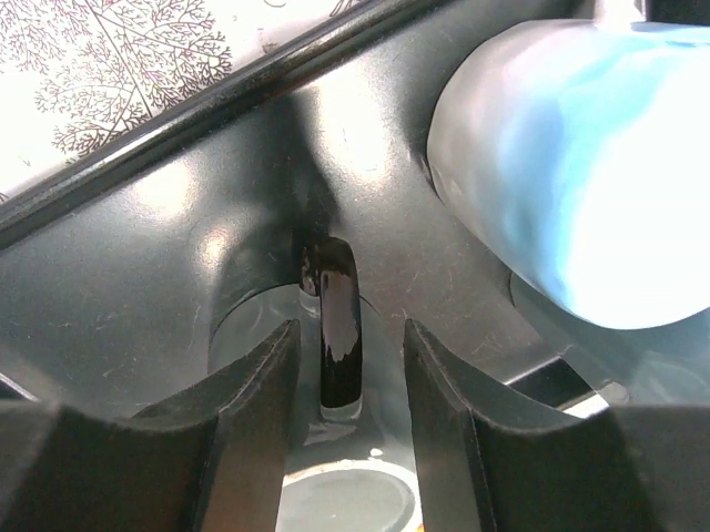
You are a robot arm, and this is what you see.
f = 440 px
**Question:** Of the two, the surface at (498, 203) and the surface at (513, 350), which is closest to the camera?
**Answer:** The surface at (498, 203)

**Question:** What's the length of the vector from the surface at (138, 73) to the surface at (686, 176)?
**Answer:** 16.3 centimeters

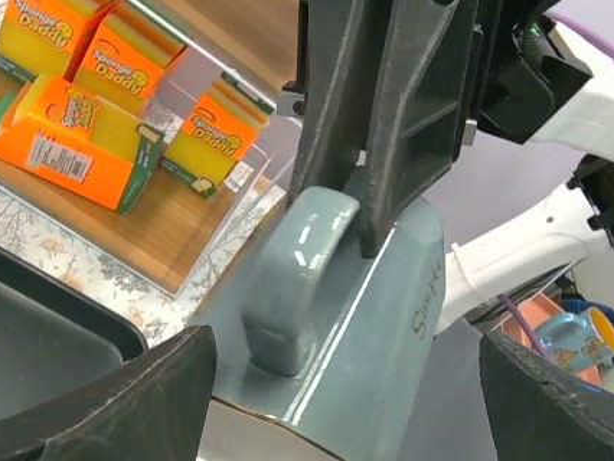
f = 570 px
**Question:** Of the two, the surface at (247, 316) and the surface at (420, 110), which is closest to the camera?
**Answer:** The surface at (247, 316)

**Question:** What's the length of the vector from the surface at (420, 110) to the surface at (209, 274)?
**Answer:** 49.0 centimeters

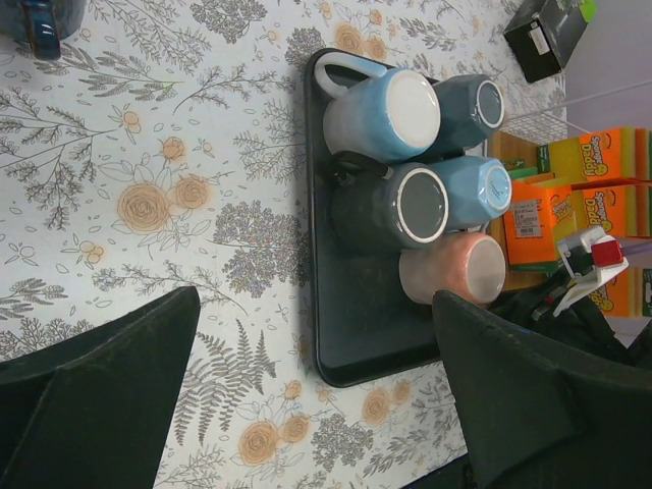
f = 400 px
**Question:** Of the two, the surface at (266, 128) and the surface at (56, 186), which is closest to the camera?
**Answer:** The surface at (56, 186)

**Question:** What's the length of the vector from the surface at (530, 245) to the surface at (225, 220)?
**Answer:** 42.5 centimeters

